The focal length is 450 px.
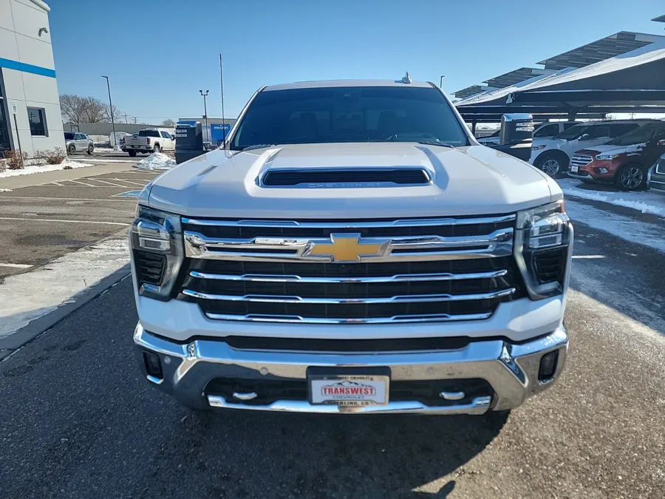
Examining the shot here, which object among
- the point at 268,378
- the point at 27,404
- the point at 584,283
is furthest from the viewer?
the point at 584,283

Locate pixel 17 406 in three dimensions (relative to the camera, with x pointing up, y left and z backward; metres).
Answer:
(-0.98, 1.97, -2.79)

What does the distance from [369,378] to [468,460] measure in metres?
0.90

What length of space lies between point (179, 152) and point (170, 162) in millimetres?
20652

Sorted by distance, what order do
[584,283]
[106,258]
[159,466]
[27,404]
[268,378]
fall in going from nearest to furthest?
[268,378]
[159,466]
[27,404]
[584,283]
[106,258]

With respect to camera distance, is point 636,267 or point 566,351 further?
point 636,267

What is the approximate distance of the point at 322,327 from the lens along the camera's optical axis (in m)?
1.92

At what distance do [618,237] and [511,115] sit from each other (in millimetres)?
5005

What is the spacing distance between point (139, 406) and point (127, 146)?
32274 mm

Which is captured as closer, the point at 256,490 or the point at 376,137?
the point at 256,490

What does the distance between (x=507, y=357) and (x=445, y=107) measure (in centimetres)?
237

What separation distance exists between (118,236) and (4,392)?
4.64 metres

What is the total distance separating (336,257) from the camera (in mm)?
1856

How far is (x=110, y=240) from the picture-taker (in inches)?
276

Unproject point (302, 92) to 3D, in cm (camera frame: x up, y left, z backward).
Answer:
(133, 25, -377)

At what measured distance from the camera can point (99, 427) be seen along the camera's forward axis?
8.46 feet

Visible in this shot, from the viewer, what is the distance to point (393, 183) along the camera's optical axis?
2035mm

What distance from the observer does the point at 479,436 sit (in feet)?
8.21

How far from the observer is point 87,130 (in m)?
68.6

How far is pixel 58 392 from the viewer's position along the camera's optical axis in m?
2.93

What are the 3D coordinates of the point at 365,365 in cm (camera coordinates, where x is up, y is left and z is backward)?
(-49, -14, -187)

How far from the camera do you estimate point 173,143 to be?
34969mm

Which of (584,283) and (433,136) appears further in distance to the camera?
(584,283)
